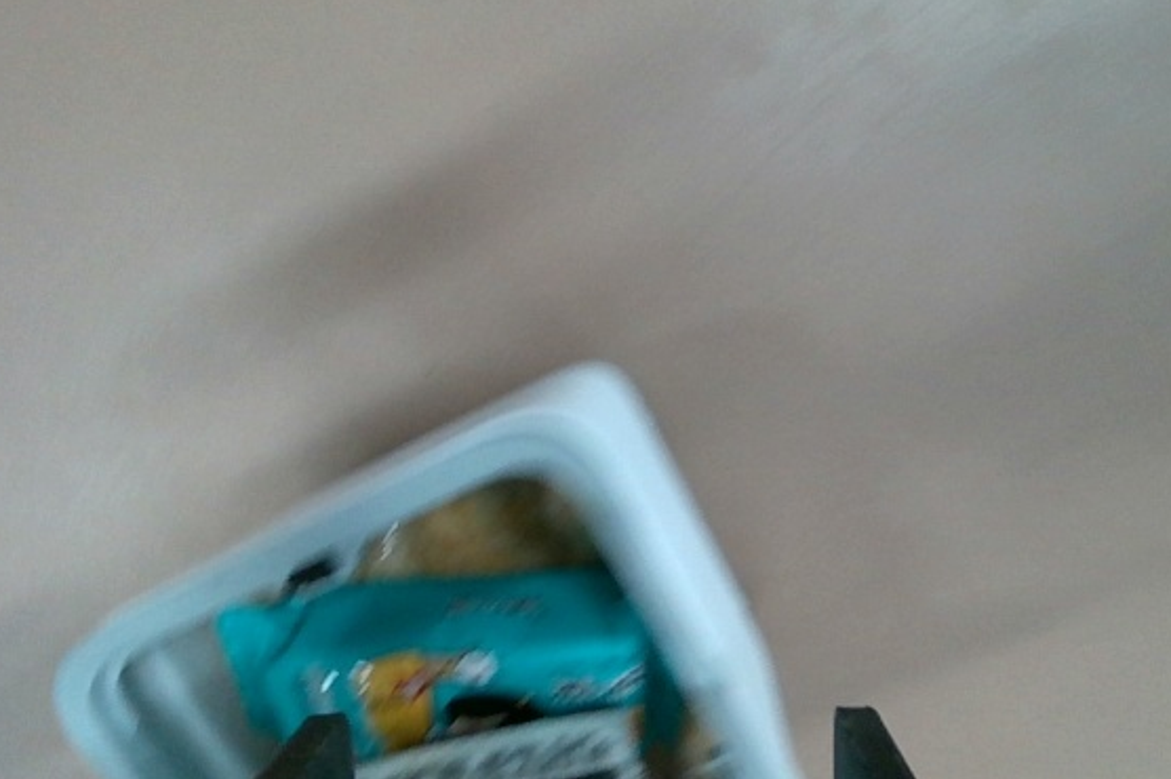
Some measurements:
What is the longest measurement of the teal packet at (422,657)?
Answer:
Approximately 0.105 m
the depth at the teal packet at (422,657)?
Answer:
Approximately 0.200 m
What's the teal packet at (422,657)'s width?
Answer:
Approximately 0.042 m
